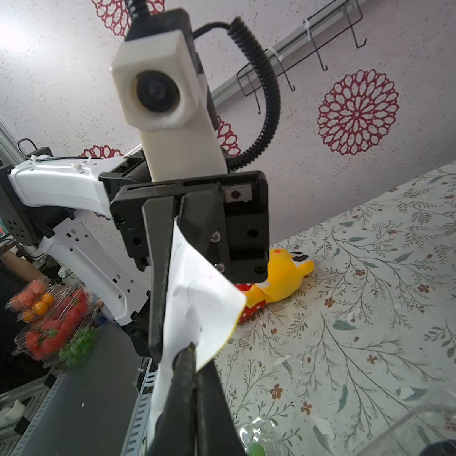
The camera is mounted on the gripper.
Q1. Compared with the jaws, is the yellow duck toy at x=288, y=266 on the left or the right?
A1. Right.

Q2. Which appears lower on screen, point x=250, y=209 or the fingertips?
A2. The fingertips.

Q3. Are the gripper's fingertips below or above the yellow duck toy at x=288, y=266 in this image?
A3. Below.

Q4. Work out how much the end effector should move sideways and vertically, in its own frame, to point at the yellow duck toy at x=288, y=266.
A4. Right 6.5 inches / down 7.2 inches.

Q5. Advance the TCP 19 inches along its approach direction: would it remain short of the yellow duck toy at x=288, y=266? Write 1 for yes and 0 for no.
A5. 0

